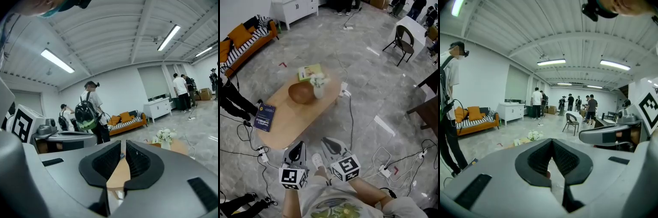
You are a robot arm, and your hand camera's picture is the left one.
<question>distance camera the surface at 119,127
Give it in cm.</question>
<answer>212.4 cm.</answer>
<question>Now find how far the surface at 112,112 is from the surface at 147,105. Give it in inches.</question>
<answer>56.9 in.</answer>
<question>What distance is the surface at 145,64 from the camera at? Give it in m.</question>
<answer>2.514 m.</answer>
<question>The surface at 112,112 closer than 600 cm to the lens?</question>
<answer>Yep.</answer>
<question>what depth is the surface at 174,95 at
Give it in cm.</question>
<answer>224.5 cm.</answer>
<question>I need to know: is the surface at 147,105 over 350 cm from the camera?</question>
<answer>Nope.</answer>
